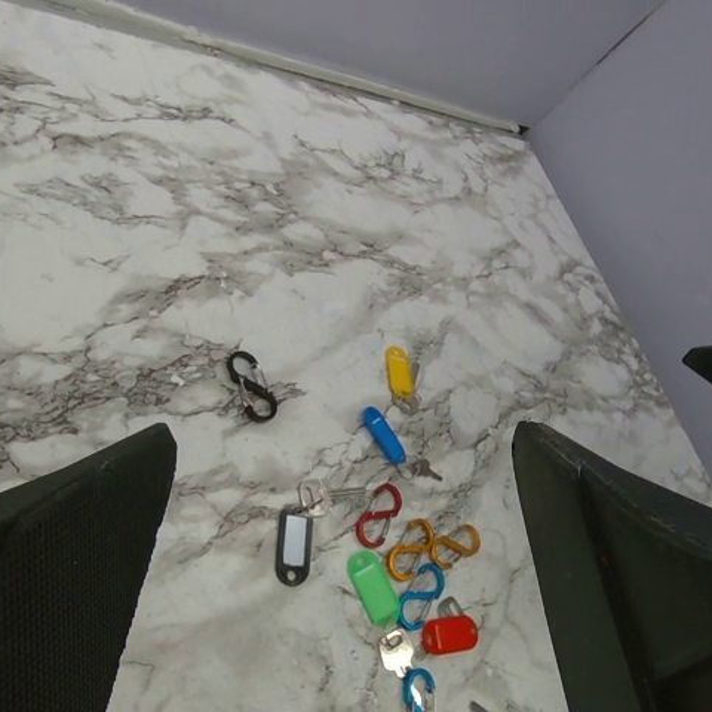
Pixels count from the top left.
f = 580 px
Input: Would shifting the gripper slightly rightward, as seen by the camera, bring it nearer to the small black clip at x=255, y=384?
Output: no
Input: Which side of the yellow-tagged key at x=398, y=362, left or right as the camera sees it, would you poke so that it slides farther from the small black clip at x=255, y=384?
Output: left
